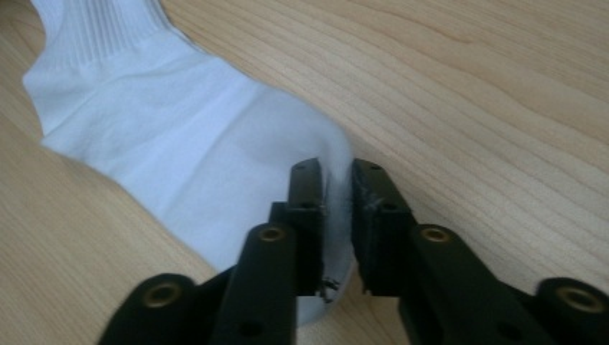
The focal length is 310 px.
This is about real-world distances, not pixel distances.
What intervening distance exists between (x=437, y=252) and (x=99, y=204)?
0.536 ft

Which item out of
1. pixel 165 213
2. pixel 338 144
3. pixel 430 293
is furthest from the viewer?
pixel 165 213

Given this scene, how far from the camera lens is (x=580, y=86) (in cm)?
14.3

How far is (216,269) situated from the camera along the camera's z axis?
0.13 metres

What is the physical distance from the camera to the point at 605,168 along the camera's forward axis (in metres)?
0.13

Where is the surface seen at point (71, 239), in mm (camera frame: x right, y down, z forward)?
(-118, 34, 156)

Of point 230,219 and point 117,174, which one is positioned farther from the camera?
point 117,174

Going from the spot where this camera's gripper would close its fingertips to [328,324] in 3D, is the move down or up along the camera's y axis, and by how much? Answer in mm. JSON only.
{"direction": "down", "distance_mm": 56}

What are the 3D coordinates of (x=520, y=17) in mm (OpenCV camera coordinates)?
(110, -78, 157)

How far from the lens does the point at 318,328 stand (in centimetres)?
12.9

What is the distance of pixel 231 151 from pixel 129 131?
0.202 feet

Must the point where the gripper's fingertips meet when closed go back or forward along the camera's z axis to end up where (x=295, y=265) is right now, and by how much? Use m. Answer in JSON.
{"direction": "back", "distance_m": 0.051}

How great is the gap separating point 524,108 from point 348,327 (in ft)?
0.41

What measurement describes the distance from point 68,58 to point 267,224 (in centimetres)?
18.9

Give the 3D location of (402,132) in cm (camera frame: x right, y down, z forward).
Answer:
(4.7, -1.9, 14.8)

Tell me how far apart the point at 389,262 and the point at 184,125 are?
130 millimetres

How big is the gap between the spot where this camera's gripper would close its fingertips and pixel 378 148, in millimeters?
48

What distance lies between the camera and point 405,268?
0.241 feet

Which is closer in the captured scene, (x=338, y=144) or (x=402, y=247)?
(x=402, y=247)

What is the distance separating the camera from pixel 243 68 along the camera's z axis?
0.17 metres

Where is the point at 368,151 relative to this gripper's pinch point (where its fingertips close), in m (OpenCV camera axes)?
(0.022, -0.016, 0.036)

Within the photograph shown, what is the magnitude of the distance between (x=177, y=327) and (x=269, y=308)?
0.01 meters

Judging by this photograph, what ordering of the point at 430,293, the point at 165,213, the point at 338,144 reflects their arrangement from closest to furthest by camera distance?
the point at 430,293 → the point at 338,144 → the point at 165,213

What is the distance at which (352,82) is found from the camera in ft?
0.52

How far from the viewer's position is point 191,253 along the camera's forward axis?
0.14 meters

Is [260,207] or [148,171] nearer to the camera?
[260,207]

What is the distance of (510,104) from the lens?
0.476ft
